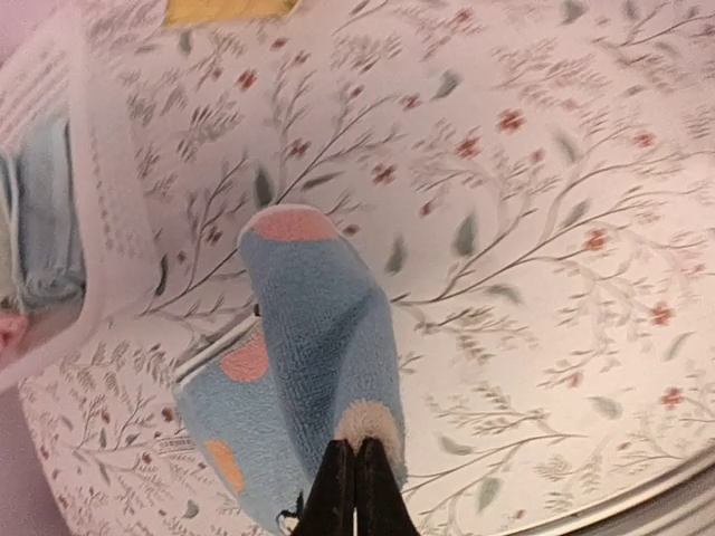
Input: Tell me how far it is between the spot at pixel [95, 489] and the spot at pixel [678, 296]. [inches]
Output: 21.4
Input: Does the camera see the spot at pixel [639, 457] from a shorter distance than the spot at pixel [95, 489]? True or false?
Output: True
Input: I need to know: is the spot at pixel [661, 233] nearer the camera than the spot at pixel [192, 75] is? True or false?
Output: True
Input: Does the gap between the lens and the spot at pixel [272, 176] exceed 7 in? True or false?
Output: True
Input: Any idea how far the spot at pixel [392, 283] is from the spot at pixel [661, 233]? [inches]
Output: 7.6
